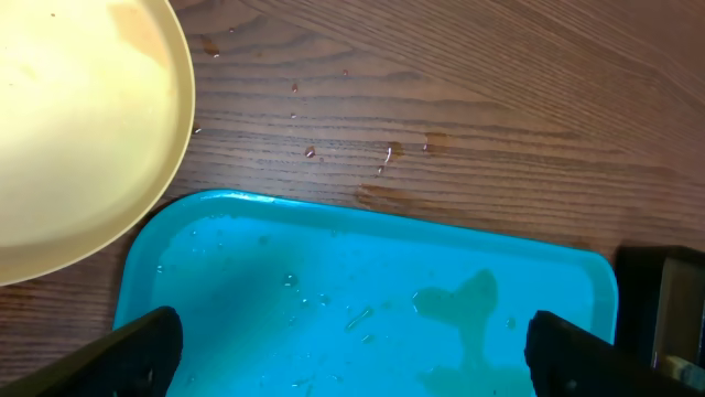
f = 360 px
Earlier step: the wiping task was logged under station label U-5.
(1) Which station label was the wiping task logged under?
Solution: U-5
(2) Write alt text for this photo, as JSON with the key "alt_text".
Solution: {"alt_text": "A wet blue tray and a pale yellow round dish on a brown wood-grain surface with scattered water drops, with dark gripper fingers at the lower edge."}
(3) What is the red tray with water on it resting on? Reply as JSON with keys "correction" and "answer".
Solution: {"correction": "The tray is blue, not red.", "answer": "a brown wood-grain surface"}
(4) Is the pale yellow-green plate at pixel (x=66, y=122) at a distance of less than 0.29 meters from the tips of the gripper fingers? True or false?
Solution: true
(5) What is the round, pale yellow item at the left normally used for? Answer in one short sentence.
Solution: It looks like a plate or shallow dish, which is normally used for holding or serving food.
